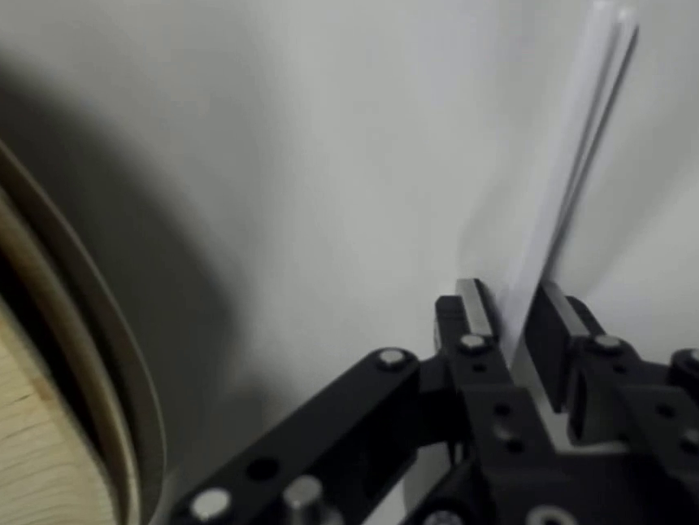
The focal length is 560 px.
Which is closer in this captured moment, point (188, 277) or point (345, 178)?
point (345, 178)

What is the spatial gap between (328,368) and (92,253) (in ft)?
0.265

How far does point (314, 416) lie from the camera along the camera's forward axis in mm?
102

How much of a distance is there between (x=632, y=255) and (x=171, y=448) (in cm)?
17.0

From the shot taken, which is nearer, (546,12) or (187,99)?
(546,12)

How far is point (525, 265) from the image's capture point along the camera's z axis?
0.154m

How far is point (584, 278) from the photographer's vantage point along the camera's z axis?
160 mm

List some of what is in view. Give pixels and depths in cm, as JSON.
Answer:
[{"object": "white spoons", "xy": [575, 144], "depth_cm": 14.3}]

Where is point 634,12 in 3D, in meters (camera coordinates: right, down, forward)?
(0.069, -0.061, 0.128)

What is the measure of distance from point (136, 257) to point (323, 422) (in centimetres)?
10.1

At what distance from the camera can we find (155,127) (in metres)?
0.156

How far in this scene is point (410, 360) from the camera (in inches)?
4.72

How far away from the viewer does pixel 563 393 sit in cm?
13.1

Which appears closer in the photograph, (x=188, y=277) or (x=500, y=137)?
(x=500, y=137)

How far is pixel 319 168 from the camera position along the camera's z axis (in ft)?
0.510

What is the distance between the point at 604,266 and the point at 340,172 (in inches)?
3.20

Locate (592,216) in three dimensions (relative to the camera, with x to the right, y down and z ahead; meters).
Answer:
(0.069, -0.013, 0.152)

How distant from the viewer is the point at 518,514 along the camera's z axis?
7.0cm
